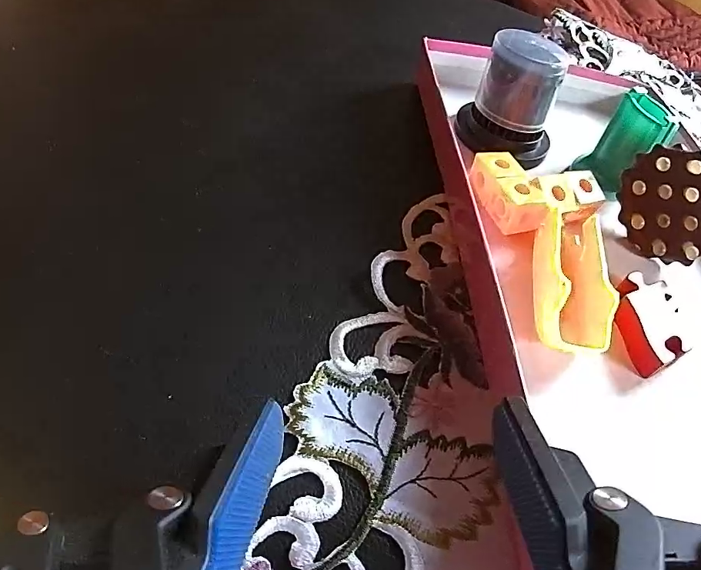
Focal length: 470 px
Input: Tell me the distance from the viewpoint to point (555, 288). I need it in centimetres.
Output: 16.9
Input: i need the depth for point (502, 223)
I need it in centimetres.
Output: 20.8
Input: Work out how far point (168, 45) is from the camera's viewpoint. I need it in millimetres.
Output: 296
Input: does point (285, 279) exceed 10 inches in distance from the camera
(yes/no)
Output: no
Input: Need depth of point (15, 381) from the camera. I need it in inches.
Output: 5.9
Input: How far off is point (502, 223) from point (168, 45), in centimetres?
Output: 26.6
